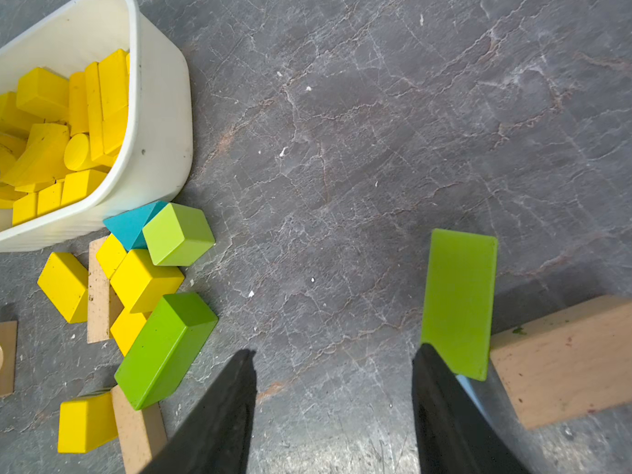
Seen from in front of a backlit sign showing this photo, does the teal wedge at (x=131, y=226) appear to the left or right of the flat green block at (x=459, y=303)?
Left.
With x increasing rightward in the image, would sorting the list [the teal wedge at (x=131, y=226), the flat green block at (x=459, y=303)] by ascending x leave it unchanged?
Yes.
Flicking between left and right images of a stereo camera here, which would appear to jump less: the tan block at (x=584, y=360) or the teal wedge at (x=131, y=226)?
The teal wedge.
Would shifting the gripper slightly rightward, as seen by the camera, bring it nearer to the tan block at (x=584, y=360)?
Yes.
